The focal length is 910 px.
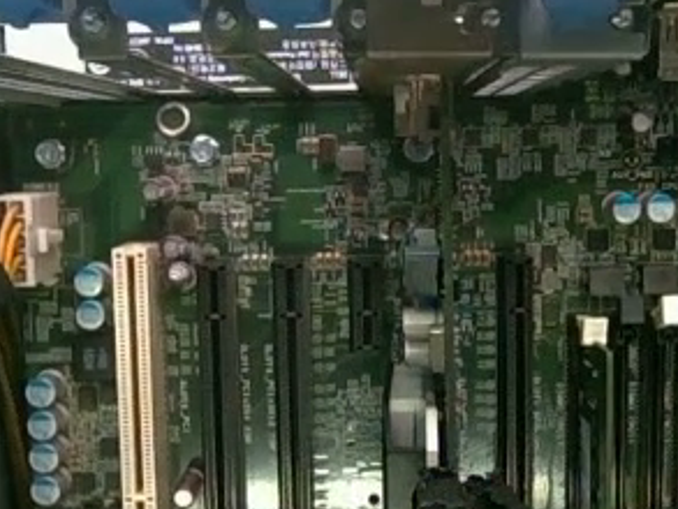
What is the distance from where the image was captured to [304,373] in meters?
0.256

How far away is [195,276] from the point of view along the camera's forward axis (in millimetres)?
253

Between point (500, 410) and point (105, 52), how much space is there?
15.7cm

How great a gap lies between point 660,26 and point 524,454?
0.401 ft

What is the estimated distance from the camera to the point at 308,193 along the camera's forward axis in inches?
9.93

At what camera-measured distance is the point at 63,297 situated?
25.7 centimetres

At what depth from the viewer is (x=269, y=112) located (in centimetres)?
25.0

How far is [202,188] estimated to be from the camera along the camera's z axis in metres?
0.253

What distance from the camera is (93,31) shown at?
0.464 feet

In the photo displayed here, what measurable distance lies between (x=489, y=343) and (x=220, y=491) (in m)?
0.086

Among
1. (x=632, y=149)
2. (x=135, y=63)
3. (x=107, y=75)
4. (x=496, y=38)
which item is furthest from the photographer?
(x=632, y=149)

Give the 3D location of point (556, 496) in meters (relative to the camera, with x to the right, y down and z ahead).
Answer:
(0.062, 0.068, 0.256)

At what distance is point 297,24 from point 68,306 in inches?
5.85

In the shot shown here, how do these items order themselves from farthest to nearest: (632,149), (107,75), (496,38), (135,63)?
(632,149), (107,75), (135,63), (496,38)

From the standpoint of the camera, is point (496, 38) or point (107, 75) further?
point (107, 75)

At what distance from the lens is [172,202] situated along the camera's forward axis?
25.4cm

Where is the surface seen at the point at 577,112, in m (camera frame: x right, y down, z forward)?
(0.066, -0.039, 0.246)

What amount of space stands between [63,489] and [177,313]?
5.8 cm

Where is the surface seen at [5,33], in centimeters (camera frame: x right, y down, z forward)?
(-5.3, -3.5, 14.9)

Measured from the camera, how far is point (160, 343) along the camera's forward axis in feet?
0.833

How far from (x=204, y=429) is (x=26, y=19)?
0.148 meters

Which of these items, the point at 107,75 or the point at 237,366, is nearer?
the point at 107,75
